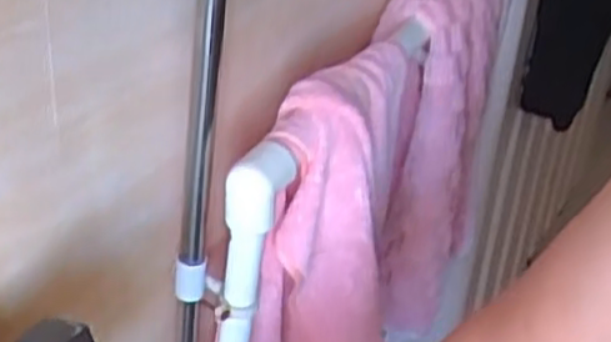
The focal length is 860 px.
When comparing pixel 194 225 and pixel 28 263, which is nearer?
pixel 28 263

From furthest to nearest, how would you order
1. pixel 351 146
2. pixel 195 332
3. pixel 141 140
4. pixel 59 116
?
pixel 195 332
pixel 351 146
pixel 141 140
pixel 59 116

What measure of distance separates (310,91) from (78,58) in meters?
0.208

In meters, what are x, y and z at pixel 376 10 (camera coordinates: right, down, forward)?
(0.074, -0.170, 0.923)

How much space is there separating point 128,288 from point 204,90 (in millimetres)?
157

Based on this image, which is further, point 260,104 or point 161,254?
point 260,104

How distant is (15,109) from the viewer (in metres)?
0.446

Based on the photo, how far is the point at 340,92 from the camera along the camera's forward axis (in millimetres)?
660

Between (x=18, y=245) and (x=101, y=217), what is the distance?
8.9cm

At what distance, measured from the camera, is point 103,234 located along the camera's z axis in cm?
57.0

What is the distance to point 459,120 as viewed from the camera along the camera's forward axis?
32.67 inches

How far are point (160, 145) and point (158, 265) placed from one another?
3.91 inches

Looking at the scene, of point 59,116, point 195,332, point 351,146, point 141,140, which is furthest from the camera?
point 195,332

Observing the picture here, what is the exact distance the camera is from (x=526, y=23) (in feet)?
3.285

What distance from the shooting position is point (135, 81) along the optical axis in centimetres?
55.1

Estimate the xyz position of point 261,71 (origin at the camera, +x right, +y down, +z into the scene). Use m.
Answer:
(-0.037, -0.084, 0.729)

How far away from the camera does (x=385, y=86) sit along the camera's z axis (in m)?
0.721

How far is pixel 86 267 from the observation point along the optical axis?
1.834 feet

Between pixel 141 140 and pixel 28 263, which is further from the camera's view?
pixel 141 140

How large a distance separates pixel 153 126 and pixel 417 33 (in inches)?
12.25

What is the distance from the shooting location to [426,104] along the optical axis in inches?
31.85

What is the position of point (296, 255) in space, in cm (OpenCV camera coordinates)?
(-0.7, 6.4, 64.8)

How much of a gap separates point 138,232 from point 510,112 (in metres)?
0.562
